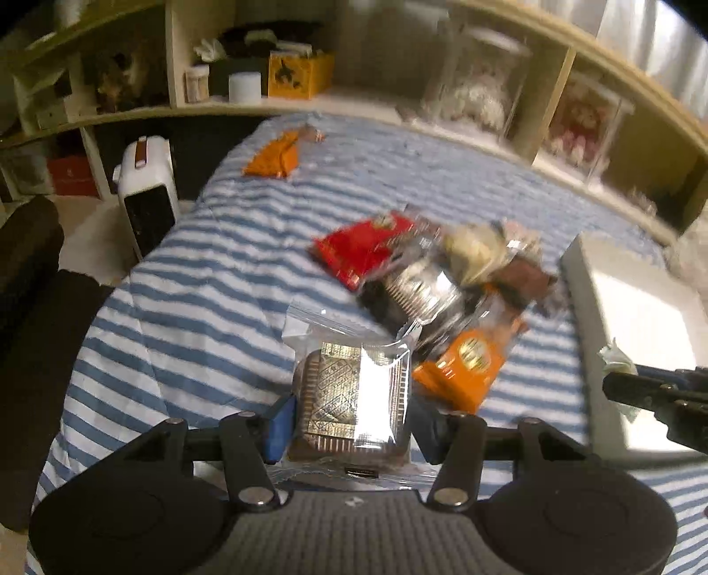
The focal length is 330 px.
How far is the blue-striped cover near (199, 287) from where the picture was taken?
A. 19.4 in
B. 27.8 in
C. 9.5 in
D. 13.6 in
C
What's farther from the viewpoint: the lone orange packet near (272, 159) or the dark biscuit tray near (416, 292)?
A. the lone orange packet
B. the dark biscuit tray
A
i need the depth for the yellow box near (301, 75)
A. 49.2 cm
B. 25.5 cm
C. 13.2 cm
A
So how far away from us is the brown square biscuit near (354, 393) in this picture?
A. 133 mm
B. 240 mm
A
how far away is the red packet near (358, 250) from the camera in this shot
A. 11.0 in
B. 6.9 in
A
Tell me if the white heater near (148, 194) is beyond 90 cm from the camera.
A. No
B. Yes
A
